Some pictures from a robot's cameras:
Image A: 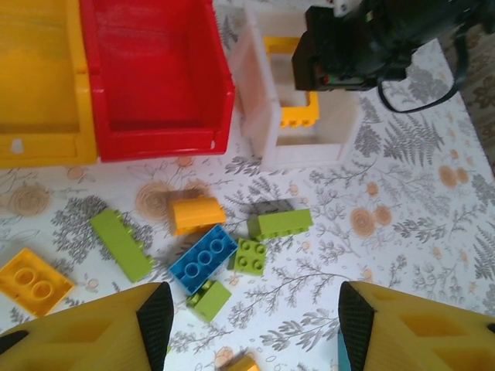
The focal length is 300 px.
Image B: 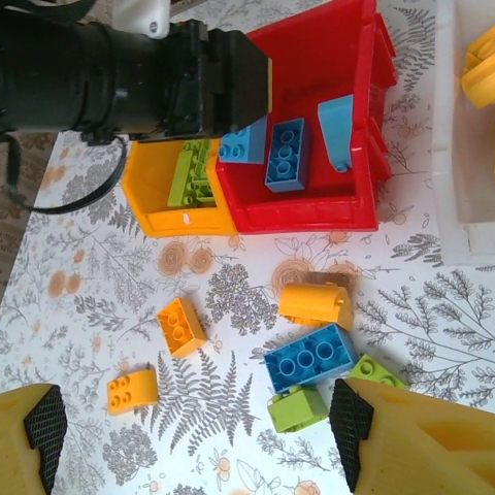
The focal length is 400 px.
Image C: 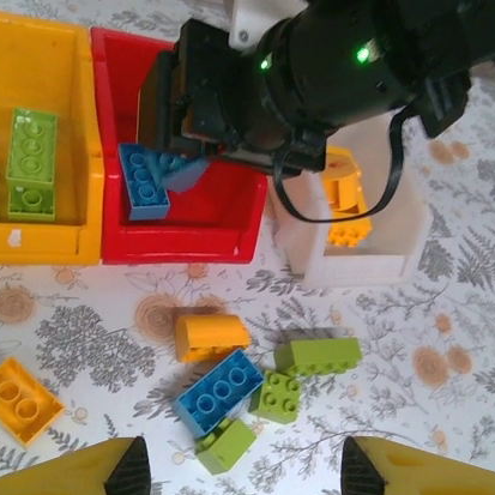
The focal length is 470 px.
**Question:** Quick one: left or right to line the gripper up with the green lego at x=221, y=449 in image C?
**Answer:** Left

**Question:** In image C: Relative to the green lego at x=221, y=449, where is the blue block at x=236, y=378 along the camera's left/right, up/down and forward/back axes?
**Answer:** Right 10 mm, up 39 mm and forward 42 mm

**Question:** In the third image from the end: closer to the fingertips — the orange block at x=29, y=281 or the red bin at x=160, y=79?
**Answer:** The orange block

